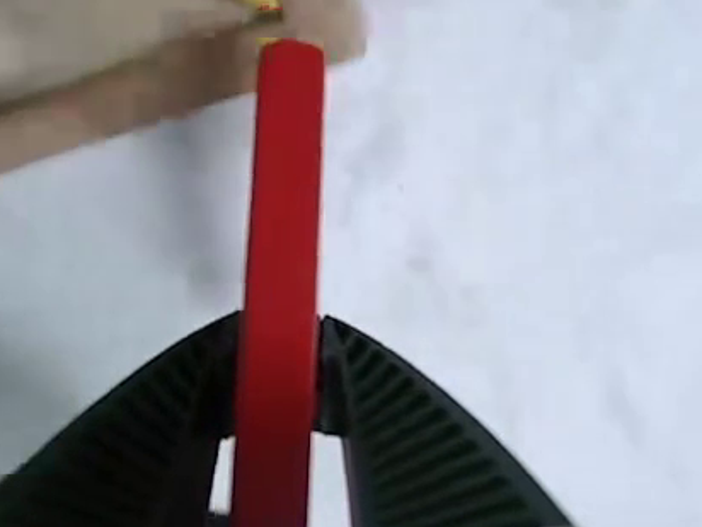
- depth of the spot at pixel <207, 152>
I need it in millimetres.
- It's about 142 millimetres away.
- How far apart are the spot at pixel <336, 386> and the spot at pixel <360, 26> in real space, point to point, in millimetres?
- Close to 54 millimetres.
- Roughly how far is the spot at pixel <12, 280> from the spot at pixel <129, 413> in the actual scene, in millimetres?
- It comes to 80 millimetres.
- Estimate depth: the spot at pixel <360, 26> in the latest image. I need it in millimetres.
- Its depth is about 116 millimetres.
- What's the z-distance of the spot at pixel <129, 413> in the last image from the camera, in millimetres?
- Approximately 103 millimetres.
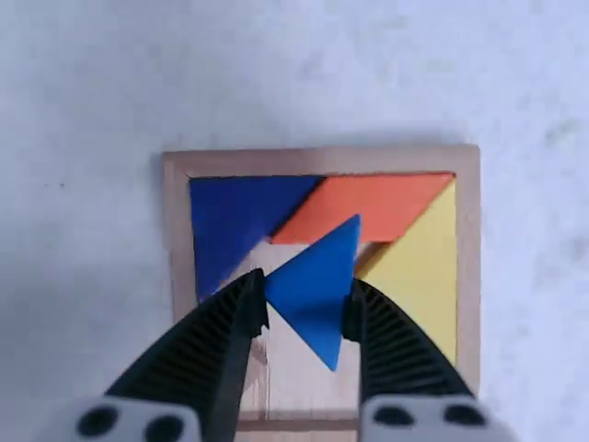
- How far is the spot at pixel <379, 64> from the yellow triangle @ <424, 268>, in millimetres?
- Somewhere around 79 millimetres.
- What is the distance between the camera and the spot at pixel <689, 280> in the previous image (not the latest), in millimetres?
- 151 millimetres from the camera.
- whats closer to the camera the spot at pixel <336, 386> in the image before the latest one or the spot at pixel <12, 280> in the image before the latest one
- The closer one is the spot at pixel <336, 386> in the image before the latest one.
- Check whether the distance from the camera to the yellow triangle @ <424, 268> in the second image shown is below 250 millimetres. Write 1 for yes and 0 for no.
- 1
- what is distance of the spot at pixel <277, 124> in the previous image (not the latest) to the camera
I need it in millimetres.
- Around 103 millimetres.
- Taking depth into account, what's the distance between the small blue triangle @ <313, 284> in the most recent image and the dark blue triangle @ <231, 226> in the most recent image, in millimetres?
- Close to 51 millimetres.
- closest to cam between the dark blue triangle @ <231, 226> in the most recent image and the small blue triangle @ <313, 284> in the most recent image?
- The small blue triangle.
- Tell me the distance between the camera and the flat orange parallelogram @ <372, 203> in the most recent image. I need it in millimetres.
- I'd say 154 millimetres.
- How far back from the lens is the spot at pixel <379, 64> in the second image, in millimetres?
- Its depth is about 156 millimetres.
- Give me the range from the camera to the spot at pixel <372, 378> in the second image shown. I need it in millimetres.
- About 86 millimetres.
